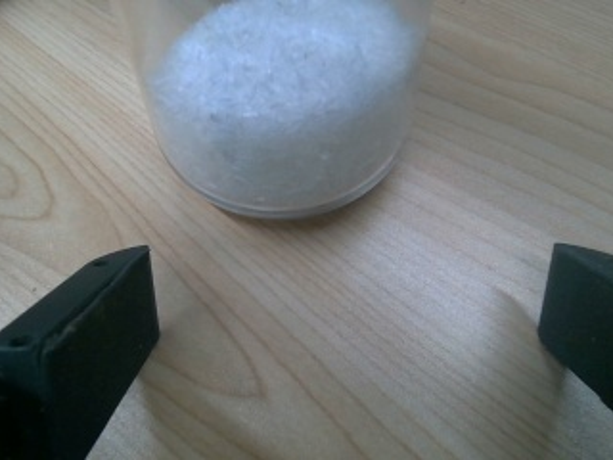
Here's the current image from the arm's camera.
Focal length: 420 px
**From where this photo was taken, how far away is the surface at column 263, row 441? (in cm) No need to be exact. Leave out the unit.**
10

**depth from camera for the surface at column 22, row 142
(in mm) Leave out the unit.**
149

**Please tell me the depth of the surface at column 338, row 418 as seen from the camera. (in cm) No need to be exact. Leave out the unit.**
11

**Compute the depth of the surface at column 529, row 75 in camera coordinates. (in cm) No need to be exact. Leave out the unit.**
17

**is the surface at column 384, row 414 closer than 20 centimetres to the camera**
yes

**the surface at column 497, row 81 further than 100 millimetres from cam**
yes

